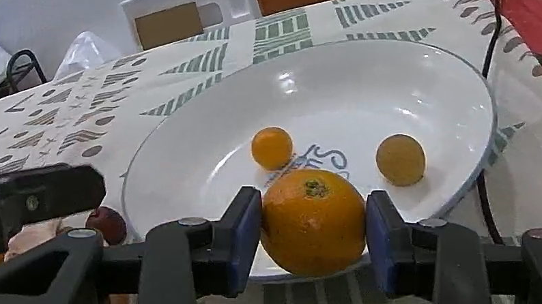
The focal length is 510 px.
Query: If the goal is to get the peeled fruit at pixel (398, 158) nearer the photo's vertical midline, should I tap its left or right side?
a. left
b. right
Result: b.
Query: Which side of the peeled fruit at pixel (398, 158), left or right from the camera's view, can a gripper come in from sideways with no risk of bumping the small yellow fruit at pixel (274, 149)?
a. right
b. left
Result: a.
